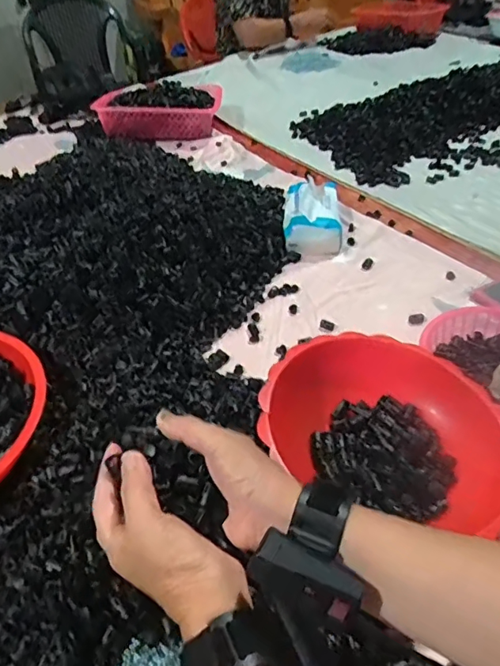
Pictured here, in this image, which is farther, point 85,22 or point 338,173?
point 85,22

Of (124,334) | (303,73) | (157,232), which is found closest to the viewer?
(124,334)

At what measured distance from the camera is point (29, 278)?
2.158 ft

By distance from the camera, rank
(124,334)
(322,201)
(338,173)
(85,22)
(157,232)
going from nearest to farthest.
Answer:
(124,334), (157,232), (322,201), (338,173), (85,22)

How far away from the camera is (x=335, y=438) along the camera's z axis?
0.529 meters

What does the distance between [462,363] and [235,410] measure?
296 mm

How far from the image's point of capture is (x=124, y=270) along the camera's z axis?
682 millimetres

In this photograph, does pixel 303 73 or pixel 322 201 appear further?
pixel 303 73

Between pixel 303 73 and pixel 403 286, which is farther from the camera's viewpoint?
pixel 303 73

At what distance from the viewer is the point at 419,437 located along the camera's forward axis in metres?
0.533

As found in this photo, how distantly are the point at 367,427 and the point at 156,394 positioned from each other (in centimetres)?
23.0

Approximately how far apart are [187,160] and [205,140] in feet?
0.324

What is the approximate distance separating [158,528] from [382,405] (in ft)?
1.005

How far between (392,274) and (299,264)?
146 mm

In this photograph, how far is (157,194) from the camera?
82.8 cm

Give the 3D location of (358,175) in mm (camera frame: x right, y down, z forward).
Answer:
(230, -334, 1071)

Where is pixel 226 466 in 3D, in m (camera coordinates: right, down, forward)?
(-0.017, 0.098, 0.372)

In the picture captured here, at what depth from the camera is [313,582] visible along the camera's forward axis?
0.304 m

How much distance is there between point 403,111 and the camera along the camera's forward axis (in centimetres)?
124.3

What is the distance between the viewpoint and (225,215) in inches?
32.27

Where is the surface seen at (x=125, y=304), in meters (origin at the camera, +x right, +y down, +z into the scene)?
(-0.162, -0.036, 0.658)

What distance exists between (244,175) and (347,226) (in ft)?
0.925

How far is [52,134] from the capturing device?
1.355m
